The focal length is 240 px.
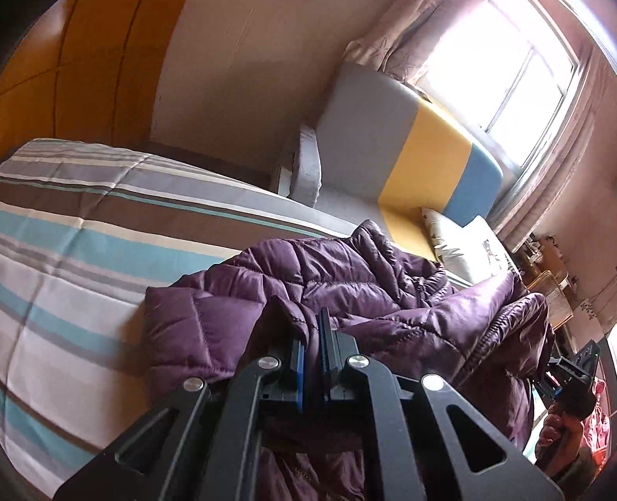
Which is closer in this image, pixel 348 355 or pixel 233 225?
pixel 348 355

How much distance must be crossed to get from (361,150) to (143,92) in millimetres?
1290

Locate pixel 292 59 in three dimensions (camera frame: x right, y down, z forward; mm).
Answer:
(-82, -988, 944)

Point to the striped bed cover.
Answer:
(74, 246)

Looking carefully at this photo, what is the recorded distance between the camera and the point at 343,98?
0.831 meters

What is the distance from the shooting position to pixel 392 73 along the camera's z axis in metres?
0.869

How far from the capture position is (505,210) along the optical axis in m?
1.281

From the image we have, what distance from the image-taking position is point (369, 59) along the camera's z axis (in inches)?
32.61

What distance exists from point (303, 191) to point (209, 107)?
1053 mm

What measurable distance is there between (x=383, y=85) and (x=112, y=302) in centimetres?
110.8

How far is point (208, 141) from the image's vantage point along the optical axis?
4.139 ft

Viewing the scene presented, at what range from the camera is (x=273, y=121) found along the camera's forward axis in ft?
3.853

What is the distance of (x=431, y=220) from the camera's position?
1.003 meters

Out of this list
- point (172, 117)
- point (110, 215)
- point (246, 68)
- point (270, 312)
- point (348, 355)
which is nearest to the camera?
point (348, 355)

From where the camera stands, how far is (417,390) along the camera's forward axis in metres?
0.066

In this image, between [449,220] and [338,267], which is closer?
[338,267]

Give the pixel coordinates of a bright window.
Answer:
[504,74]

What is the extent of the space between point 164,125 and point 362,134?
1.225m

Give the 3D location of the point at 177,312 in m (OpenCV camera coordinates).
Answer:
(-0.090, 0.042, 0.142)
